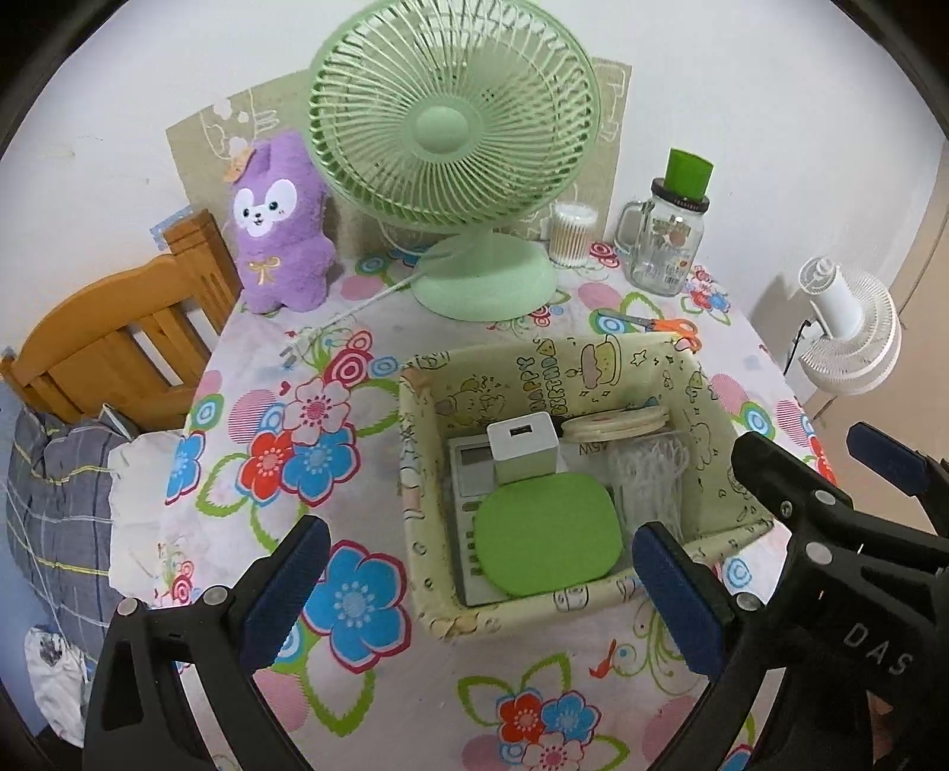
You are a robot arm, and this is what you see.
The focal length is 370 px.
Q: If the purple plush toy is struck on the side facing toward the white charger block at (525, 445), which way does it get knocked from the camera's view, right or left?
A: left
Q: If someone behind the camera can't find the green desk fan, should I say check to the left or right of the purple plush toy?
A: right
